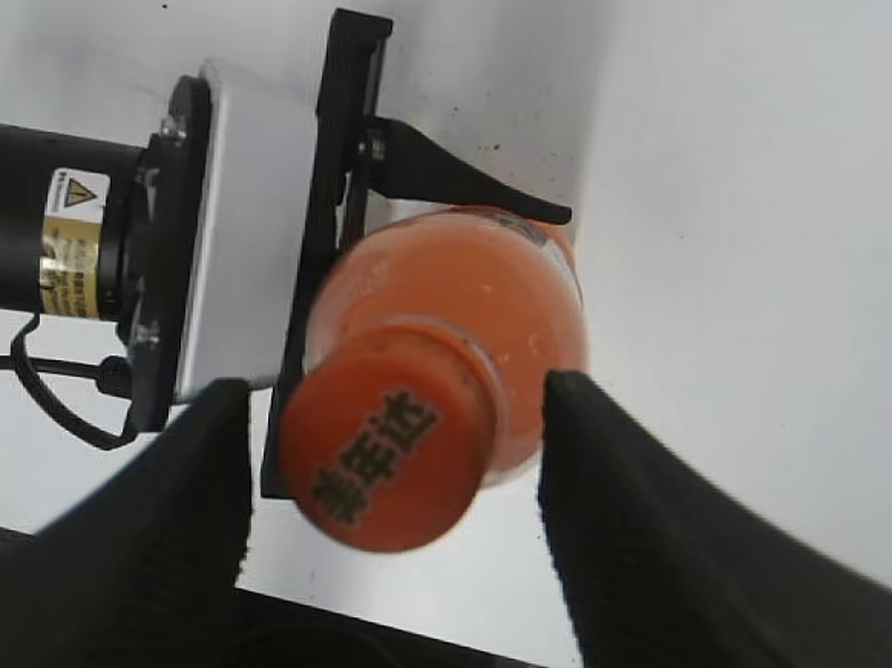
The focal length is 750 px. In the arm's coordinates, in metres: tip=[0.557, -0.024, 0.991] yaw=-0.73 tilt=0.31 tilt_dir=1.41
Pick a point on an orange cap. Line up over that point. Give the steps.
Orange cap: pixel (386, 434)
Where the gripper would land: (397, 431)
Gap right in the picture ≈ 0.001 m
Gap up in the picture ≈ 0.006 m
Picture right, in the arm's axes = (cos(yaw), sin(yaw)) = (cos(-0.73), sin(-0.73)) = (0.745, -0.667)
Picture up, in the arm's axes = (-sin(yaw), cos(yaw)) = (0.667, 0.745)
Move = gap right × picture right + gap up × picture up = 0.001 × (0.745, -0.667) + 0.006 × (0.667, 0.745) = (0.005, 0.004) m
Goal = tip + move = (0.557, -0.024) + (0.005, 0.004) = (0.562, -0.020) m
Distance to move = √(0.005² + 0.004²) = 0.006 m
Lined up before the move (within 0.02 m)? 0.006 < 0.02, so yes
